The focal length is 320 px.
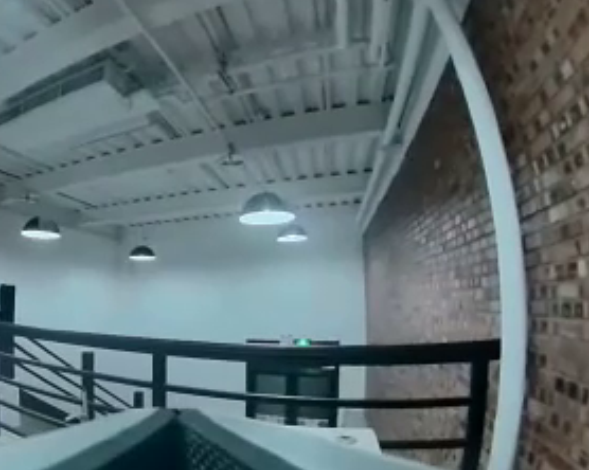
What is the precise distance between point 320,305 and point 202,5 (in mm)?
5471

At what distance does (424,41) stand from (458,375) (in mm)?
1974

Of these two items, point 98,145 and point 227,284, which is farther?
point 227,284

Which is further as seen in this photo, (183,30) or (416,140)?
(416,140)

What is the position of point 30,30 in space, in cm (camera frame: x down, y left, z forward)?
(-146.4, 164.1, 148.0)

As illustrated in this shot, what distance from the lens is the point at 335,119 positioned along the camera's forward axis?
3.21 m

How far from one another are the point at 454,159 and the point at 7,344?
459.6 centimetres

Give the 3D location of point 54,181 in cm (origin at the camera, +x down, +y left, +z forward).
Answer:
(-79.4, 315.7, 348.4)

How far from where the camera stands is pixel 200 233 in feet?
21.04

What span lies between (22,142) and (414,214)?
3643 mm

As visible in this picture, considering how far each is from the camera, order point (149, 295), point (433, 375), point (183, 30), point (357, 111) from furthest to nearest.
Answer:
point (149, 295)
point (357, 111)
point (433, 375)
point (183, 30)

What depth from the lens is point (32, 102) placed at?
190.8 cm

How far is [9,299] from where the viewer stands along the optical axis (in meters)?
2.76

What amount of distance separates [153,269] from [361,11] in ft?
19.07

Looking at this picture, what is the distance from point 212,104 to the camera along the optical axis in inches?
114.96

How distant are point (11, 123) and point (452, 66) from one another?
3.20 m

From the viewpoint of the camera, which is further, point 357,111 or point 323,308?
point 323,308

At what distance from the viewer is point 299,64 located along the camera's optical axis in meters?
2.53

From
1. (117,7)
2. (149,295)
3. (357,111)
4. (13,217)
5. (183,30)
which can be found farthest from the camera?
(149,295)

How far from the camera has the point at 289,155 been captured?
432.8 cm

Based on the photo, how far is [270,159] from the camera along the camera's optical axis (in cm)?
438.6

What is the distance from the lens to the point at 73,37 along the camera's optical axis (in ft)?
4.73

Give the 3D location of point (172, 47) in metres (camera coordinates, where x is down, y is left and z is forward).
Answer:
(-1.411, 0.808, 2.085)
